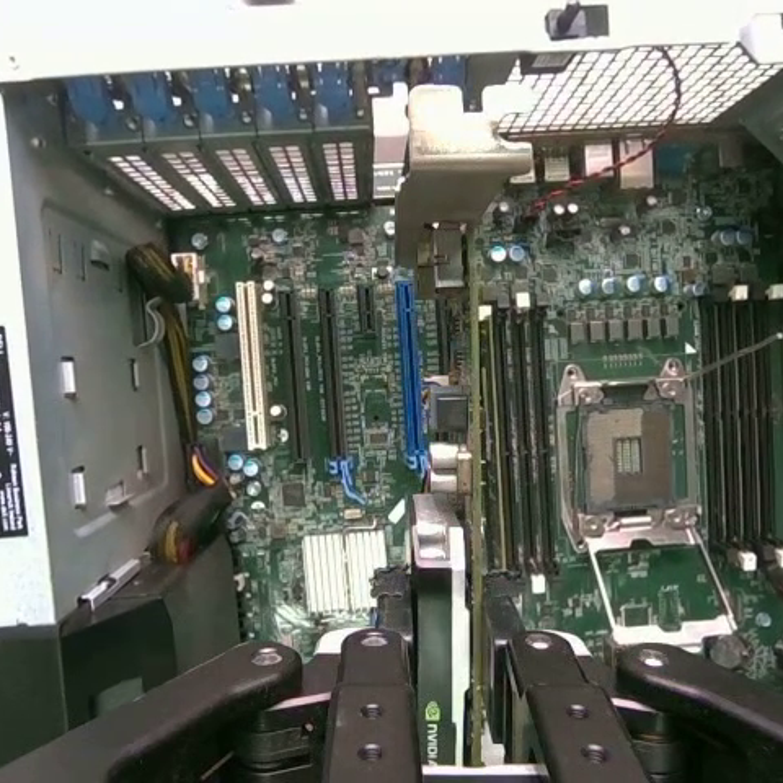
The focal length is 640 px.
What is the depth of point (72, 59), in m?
0.19
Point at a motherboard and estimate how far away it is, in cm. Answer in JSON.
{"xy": [620, 289], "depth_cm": 34.6}
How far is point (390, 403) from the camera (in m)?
0.34
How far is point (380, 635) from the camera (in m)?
0.11
